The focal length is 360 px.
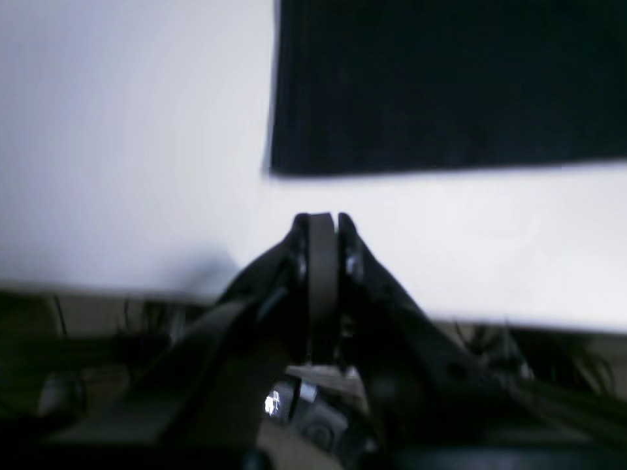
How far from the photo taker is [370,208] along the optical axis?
0.668ft

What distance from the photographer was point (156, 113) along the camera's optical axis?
0.236 meters

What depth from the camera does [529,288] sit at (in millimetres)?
177

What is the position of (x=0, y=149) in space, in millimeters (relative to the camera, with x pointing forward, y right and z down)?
(253, -223, -61)

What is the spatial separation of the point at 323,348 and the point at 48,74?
29.0cm

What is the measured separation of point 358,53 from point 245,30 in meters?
0.077

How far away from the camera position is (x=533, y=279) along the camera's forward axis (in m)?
0.178

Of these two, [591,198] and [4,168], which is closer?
[591,198]

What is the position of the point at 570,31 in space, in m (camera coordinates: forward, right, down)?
(0.203, 0.149, -0.118)

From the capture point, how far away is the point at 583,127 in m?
0.190

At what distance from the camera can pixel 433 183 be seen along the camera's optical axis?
0.654ft

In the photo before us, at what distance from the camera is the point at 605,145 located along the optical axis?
186 mm

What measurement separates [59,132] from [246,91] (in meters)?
0.136

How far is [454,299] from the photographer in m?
0.183

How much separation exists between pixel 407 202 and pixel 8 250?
0.262 m

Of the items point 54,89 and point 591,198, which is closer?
point 591,198

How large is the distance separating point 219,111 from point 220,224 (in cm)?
7.5

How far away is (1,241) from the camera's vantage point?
0.788ft

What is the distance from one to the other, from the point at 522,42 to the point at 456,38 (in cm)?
3.8

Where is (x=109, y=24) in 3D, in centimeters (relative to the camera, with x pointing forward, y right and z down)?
(25.6, -14.6, -15.1)
